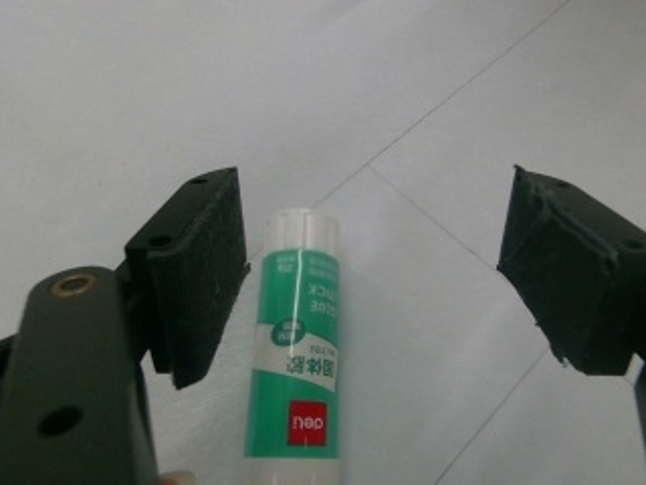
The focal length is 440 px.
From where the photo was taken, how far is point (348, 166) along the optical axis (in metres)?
0.174

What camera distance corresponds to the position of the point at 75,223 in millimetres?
171

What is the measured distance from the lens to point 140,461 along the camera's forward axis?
0.053 meters

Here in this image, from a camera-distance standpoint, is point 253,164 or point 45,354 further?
point 253,164

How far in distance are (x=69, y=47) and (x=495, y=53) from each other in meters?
0.203

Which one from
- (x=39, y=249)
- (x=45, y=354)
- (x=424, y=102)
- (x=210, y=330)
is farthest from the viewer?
(x=424, y=102)

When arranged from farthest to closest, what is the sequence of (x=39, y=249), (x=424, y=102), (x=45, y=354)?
(x=424, y=102), (x=39, y=249), (x=45, y=354)

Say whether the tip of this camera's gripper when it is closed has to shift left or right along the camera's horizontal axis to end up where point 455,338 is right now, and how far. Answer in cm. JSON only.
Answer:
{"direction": "right", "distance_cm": 3.3}

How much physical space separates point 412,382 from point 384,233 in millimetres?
53

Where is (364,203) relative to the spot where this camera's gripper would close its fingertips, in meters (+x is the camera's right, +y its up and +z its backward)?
(0.006, 0.010, -0.059)

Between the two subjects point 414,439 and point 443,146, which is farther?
point 443,146

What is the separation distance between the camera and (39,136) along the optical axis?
0.192 meters

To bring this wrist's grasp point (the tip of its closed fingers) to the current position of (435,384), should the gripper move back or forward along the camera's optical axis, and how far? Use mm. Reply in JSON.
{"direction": "forward", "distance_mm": 27}

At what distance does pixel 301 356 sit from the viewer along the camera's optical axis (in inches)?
4.63

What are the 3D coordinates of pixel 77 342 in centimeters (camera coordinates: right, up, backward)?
(-3.7, -1.5, -6.7)

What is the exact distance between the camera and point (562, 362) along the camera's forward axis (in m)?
0.132

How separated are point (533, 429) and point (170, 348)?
0.107 metres

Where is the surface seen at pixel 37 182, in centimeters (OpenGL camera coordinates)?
(-11.4, 2.4, -18.1)

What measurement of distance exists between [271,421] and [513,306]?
87 mm

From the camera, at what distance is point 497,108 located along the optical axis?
183 millimetres

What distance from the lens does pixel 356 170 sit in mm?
173

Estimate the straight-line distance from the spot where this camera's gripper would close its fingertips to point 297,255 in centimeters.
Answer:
3.1

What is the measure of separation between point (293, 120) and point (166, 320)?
12.4 cm

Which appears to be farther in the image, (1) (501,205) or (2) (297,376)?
(1) (501,205)

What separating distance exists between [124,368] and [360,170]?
12.7cm

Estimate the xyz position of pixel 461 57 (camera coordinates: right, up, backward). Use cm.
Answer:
(6.4, 8.5, -19.8)

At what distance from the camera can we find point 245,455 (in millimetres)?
113
